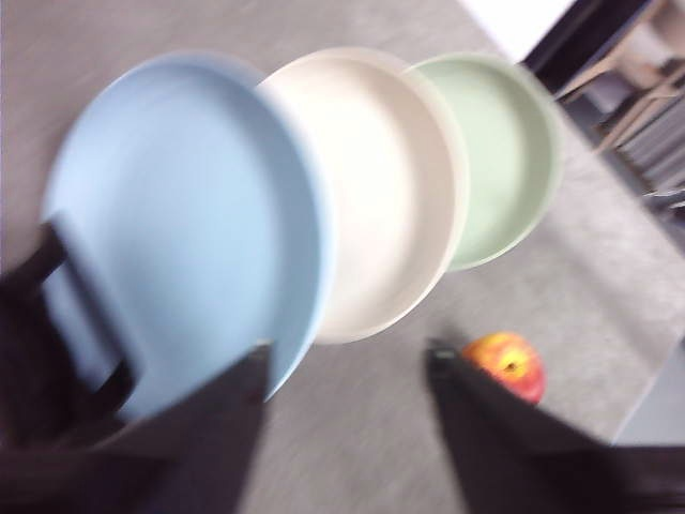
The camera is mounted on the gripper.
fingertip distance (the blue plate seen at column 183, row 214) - 194 millimeters
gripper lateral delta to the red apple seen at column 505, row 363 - Right by 129 millimeters
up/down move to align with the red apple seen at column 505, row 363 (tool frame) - Down by 152 millimeters
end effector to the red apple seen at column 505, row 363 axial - 234 millimeters
